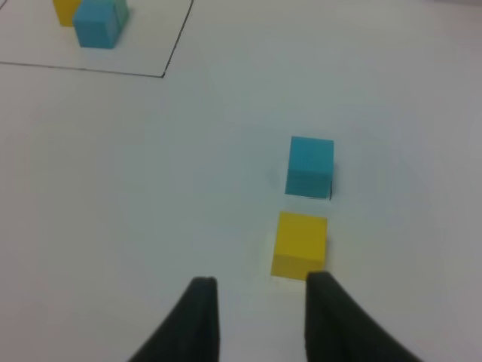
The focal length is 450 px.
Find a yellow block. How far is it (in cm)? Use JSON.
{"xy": [300, 244], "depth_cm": 36.4}
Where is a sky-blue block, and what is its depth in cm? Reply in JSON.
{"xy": [309, 167], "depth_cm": 41.1}
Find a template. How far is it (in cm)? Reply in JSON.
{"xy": [143, 56], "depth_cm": 58.2}
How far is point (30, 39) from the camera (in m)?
0.611
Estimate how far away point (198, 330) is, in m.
0.089
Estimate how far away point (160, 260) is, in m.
0.397
